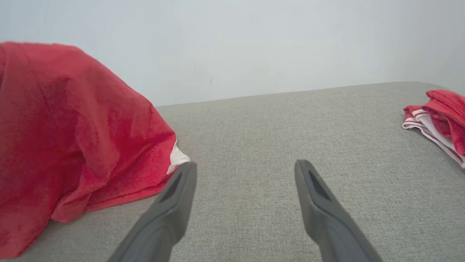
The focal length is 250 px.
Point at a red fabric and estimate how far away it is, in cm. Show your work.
Pixel: (67, 139)
Edge pixels: (62, 45), (68, 221)
Apparent span = √((68 − 62)² + (221 − 45)²) = 176 px
True span ≈ 15.6 cm
Depth = focal length × true span / apparent span = 250 × 15.6 / 176 = 22.2 cm
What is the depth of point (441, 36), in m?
0.562
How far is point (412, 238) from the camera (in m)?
0.189
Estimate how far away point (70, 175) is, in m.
0.224
